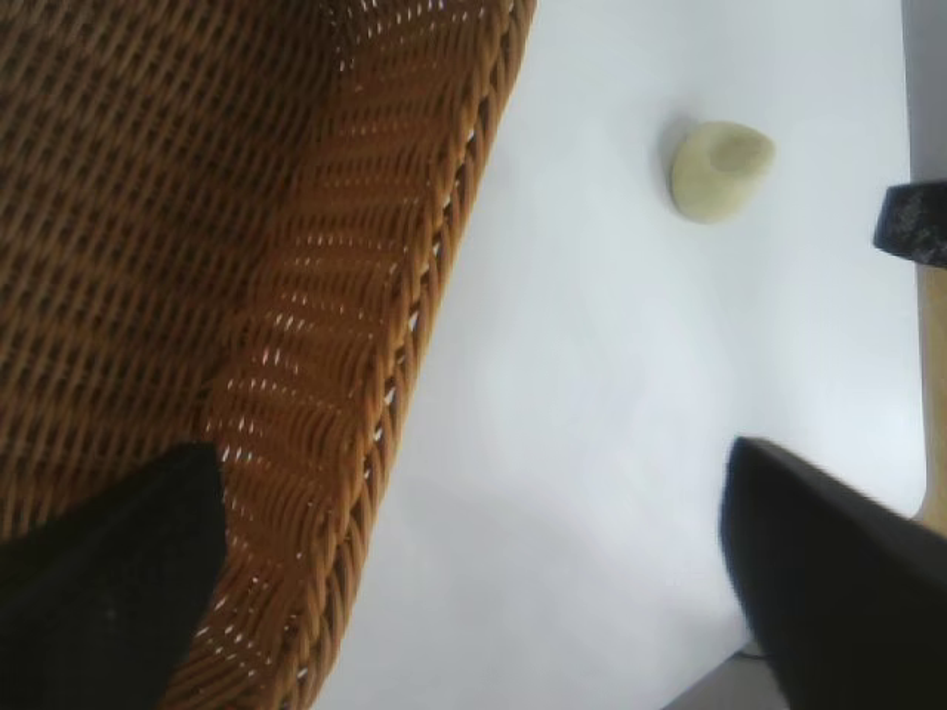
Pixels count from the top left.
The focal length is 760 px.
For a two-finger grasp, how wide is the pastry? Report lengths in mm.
49
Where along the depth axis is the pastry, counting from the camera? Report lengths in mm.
425
